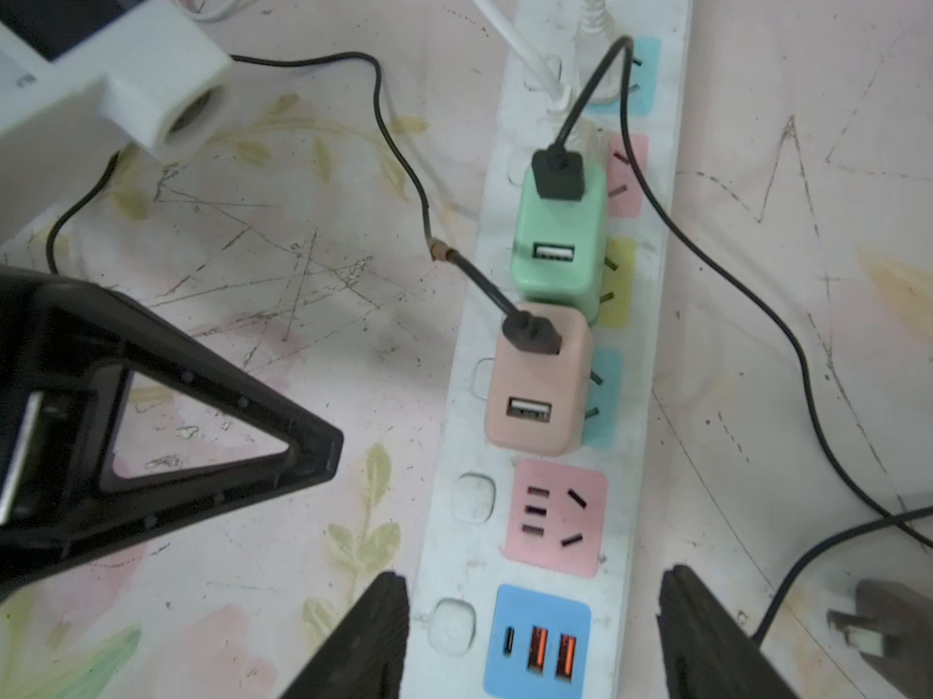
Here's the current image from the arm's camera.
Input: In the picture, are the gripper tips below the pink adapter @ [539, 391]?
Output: yes
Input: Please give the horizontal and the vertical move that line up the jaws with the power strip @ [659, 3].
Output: right by 57 millimeters; up by 121 millimeters
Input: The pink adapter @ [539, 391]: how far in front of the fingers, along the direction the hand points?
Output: roughly 59 millimeters
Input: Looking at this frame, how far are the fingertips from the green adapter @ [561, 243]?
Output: roughly 96 millimeters
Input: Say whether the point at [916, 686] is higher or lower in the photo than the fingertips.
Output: lower
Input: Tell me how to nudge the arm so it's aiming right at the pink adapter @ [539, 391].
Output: right by 2 millimeters; up by 9 millimeters
